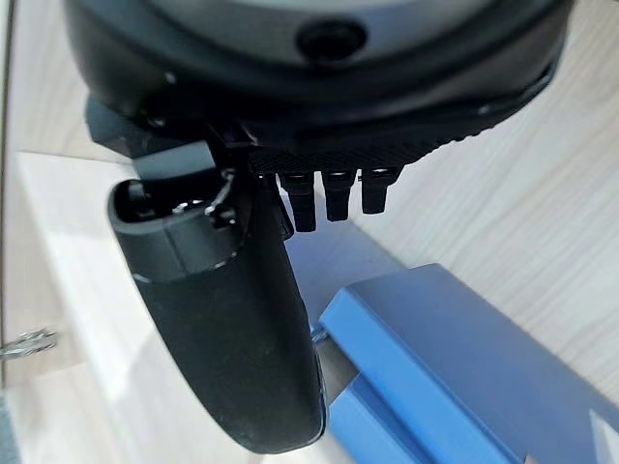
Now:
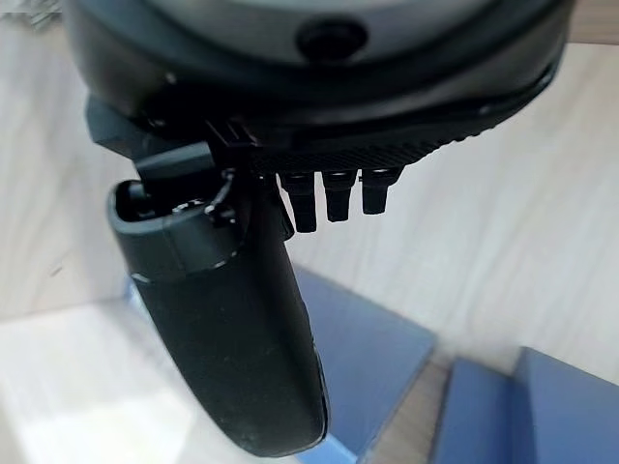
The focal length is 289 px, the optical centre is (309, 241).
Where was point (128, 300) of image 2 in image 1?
hidden
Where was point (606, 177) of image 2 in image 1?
[602, 160]
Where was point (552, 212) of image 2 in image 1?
[543, 184]
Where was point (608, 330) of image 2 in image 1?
[556, 299]
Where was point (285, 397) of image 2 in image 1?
on the gripper
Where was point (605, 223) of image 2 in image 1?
[586, 204]
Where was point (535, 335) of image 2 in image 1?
[491, 292]
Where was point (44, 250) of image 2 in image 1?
[68, 119]
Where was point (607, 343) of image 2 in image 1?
[551, 310]
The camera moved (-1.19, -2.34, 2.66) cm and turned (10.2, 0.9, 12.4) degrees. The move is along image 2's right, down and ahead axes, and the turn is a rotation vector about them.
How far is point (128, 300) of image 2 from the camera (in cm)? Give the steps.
Match in image 1: hidden, so can't triangulate
Depth: about 33.5 cm
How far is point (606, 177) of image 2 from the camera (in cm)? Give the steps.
Match in image 1: (602, 160)
Lens distortion: small
Without the rotation = (602, 160) rotated by (-10.2, -0.9, -12.4) degrees = (562, 158)
Shift in x = 562 - 606 = -44 px
Pixels from centre = 562 - 309 = 253 px
Depth = (focal length * move right - pixels from centre * move ahead) / shift = (289 * (-1.19) - 253 * 2.66) / (-44) = (-343.91 - 672.98) / (-44) = -1016.89 / (-44) = 23.1 cm
